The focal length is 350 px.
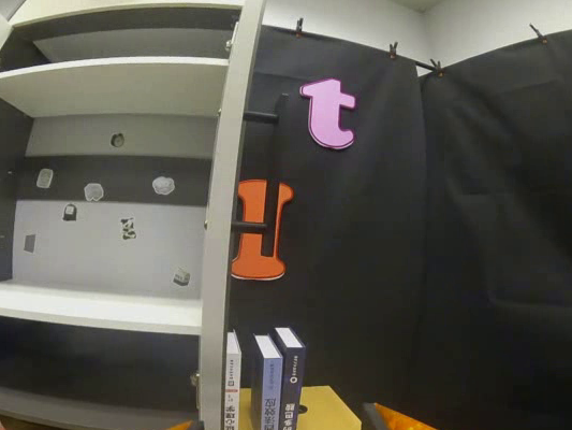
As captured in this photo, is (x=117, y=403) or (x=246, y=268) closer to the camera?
(x=117, y=403)

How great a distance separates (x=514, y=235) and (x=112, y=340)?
1.154 m

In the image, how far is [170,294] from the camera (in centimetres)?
73.9

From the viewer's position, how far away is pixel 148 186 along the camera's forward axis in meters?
0.761

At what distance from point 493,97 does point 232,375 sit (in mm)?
1241

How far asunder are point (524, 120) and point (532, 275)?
0.550 meters

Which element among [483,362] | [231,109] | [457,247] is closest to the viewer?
[231,109]

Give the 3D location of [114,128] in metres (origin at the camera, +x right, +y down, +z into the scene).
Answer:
(-0.414, -0.259, 0.752)

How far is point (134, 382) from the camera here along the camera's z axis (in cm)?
56.6

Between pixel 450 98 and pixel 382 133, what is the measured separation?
1.144 feet

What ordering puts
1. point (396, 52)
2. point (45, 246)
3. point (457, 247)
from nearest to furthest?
point (45, 246), point (457, 247), point (396, 52)

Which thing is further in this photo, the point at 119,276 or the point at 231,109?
the point at 119,276

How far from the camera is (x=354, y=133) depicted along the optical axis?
1.119 metres

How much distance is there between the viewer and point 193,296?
0.755 metres

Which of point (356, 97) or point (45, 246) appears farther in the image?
point (356, 97)

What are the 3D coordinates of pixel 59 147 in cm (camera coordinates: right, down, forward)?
(-55.7, -21.9, 71.5)

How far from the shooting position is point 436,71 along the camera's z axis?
1.224 metres

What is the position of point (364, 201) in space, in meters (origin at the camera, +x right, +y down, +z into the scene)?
(0.253, -0.054, 1.095)

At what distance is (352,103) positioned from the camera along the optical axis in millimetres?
1127

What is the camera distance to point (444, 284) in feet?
3.423

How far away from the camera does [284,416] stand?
22.44 inches

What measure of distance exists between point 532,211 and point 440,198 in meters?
0.351

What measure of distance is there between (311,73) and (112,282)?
96.9 cm
